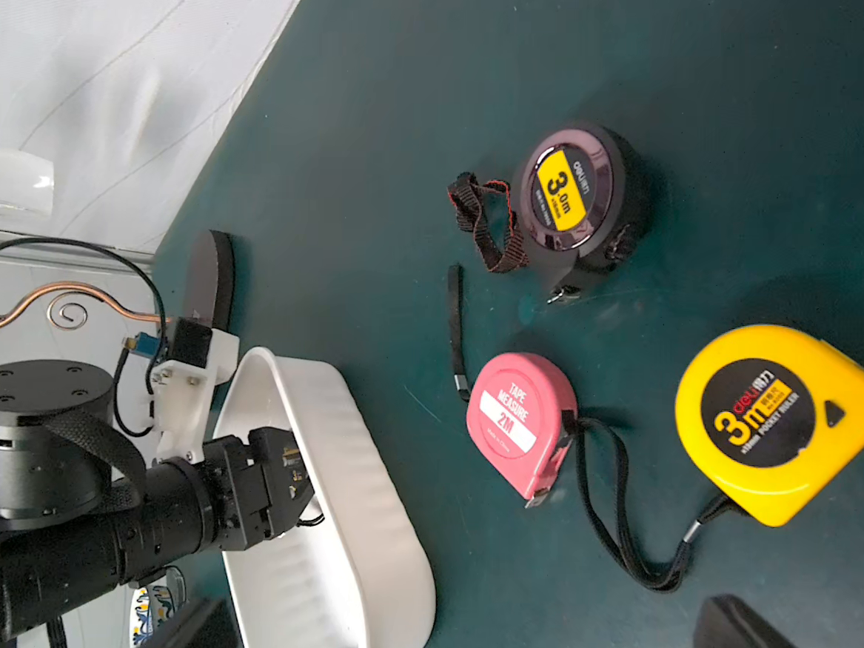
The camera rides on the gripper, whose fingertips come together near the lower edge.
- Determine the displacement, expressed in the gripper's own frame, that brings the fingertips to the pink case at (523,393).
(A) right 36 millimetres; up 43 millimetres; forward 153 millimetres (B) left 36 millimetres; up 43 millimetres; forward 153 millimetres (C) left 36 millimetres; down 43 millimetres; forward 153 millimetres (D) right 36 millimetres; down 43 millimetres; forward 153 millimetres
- D
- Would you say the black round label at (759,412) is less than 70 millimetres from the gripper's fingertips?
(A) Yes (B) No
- B
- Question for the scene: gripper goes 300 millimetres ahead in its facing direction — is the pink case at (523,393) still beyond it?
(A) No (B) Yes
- A
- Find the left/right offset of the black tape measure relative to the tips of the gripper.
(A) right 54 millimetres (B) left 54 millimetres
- A
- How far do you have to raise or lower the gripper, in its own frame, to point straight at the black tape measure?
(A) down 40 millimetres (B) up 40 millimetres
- B
